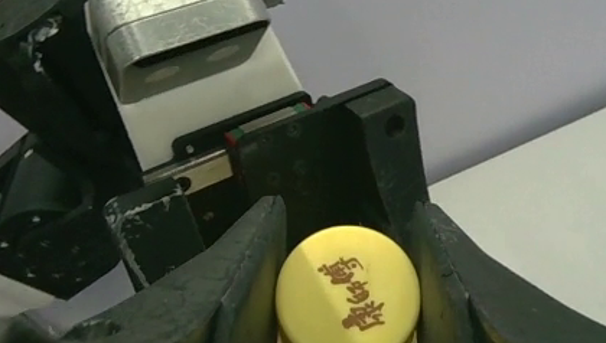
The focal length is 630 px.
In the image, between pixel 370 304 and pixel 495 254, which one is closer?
pixel 370 304

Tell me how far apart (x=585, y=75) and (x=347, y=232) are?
30.00 inches

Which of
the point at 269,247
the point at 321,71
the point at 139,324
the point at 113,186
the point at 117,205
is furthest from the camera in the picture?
the point at 321,71

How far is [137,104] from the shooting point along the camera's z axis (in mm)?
196

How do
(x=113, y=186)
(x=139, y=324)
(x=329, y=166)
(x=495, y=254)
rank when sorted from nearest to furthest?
1. (x=139, y=324)
2. (x=329, y=166)
3. (x=113, y=186)
4. (x=495, y=254)

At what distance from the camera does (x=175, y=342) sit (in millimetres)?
68

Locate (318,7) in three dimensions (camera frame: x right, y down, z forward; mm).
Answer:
(16, -162, 612)

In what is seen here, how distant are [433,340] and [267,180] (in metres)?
0.106

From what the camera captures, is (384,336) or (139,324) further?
(384,336)

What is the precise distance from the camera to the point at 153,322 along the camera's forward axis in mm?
79

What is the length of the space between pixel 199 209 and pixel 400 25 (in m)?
0.497

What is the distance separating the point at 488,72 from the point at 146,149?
60.9 centimetres

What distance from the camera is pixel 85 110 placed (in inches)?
10.10

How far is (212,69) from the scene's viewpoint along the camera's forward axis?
0.636 feet

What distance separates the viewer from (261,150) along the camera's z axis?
0.657 feet

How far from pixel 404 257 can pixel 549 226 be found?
67.0 cm

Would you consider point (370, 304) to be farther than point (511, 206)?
No

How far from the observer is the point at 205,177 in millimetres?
203

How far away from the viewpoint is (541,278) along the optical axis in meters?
0.700

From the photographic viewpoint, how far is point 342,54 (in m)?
0.656

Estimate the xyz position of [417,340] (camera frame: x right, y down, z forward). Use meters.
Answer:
(0.024, 0.035, 0.128)

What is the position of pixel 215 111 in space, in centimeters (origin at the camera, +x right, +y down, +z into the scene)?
(-2.8, -2.0, 20.8)

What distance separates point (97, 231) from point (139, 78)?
0.144 meters
